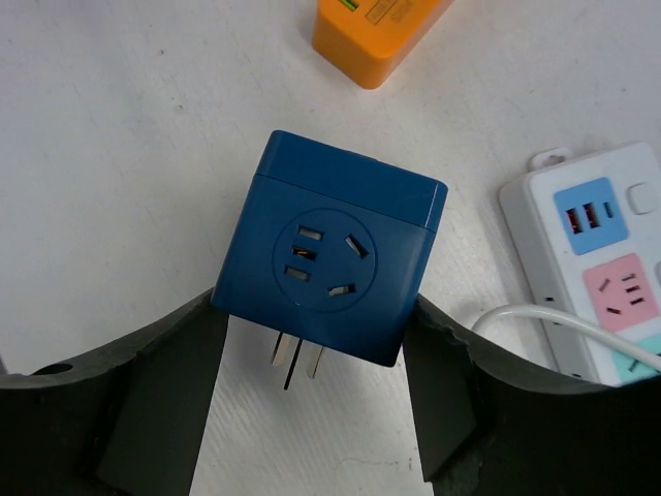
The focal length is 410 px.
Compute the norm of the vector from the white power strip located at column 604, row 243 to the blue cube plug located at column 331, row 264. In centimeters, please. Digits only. 16.5
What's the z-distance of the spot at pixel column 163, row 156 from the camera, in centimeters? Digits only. 21.8
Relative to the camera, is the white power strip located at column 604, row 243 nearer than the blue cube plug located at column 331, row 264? no
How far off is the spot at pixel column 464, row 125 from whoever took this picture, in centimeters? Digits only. 23.8
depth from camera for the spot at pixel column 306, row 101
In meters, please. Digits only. 0.229
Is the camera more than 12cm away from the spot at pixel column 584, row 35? yes
